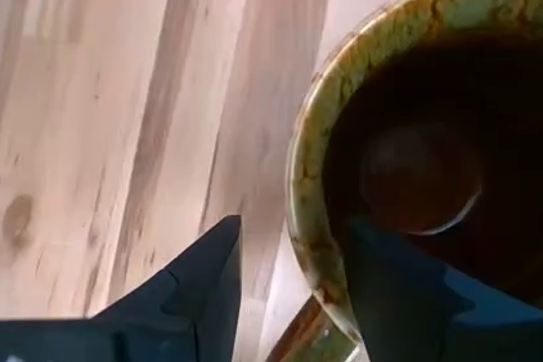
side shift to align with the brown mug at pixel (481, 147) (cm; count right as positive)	8.6
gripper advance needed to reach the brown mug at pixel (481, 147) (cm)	7.3
